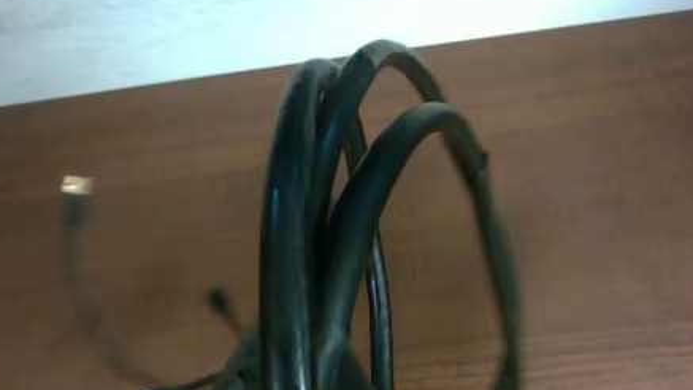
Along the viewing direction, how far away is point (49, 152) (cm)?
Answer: 60.3 centimeters
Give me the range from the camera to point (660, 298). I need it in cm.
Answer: 52.5 centimeters
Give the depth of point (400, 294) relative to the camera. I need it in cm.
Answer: 52.4 centimeters
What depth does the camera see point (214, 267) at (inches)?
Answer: 21.1 inches
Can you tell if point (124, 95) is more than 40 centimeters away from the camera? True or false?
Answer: true
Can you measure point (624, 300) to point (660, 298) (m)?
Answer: 0.035 meters
